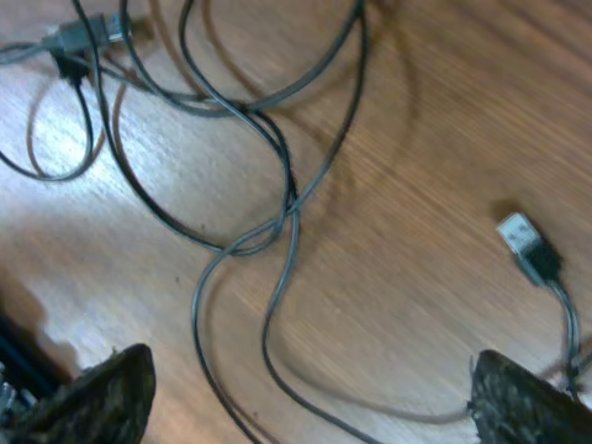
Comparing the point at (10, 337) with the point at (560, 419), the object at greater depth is the point at (10, 337).
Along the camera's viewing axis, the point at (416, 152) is 17.6 centimetres out.
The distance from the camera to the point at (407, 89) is 17.4 centimetres.
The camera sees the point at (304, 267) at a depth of 20.6 centimetres.
